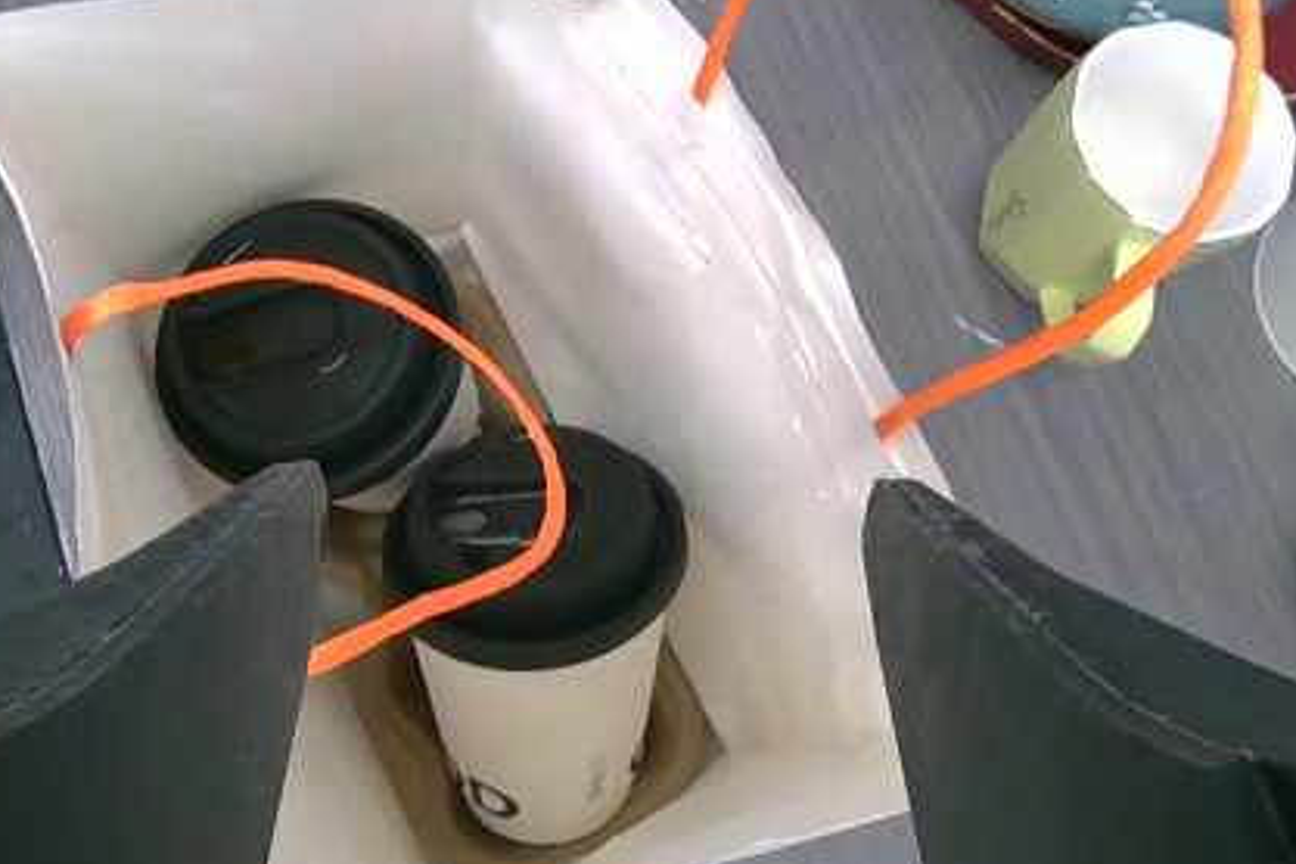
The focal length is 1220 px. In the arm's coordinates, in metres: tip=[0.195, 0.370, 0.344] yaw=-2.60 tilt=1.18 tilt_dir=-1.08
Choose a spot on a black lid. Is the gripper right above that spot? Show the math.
Black lid: at (278, 371)
Going straight down, the gripper lands at: (522, 634)
Error right in the image ≈ -0.069 m
Error up in the image ≈ 0.068 m
Image right, in the arm's axes = (cos(yaw), sin(yaw)) = (cos(-2.60), sin(-2.60)) = (-0.857, -0.516)
Image up, in the arm's axes = (-sin(yaw), cos(yaw)) = (0.516, -0.857)
Move = error right × image right + error up × image up = -0.069 × (-0.857, -0.516) + 0.068 × (0.516, -0.857) = (0.094, -0.023) m
New position = tip + move = (0.195, 0.370) + (0.094, -0.023) = (0.289, 0.347) m
Length of the move = √(0.094² + (-0.023)²) = 0.097 m
Lined up (within 0.02 m)? 0.097 ≥ 0.02, so no
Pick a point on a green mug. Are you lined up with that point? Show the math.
Green mug: at (1098, 175)
Going straight down, the gripper lands at: (522, 634)
Error right in the image ≈ 0.191 m
Error up in the image ≈ 0.155 m
Image right, in the arm's axes = (cos(yaw), sin(yaw)) = (cos(-2.60), sin(-2.60)) = (-0.857, -0.516)
Image up, in the arm's axes = (-sin(yaw), cos(yaw)) = (0.516, -0.857)
Move = error right × image right + error up × image up = 0.191 × (-0.857, -0.516) + 0.155 × (0.516, -0.857) = (-0.084, -0.231) m
New position = tip + move = (0.195, 0.370) + (-0.084, -0.231) = (0.111, 0.139) m
Length of the move = √((-0.084)² + (-0.231)²) = 0.246 m
Lined up (within 0.02 m)? 0.246 ≥ 0.02, so no
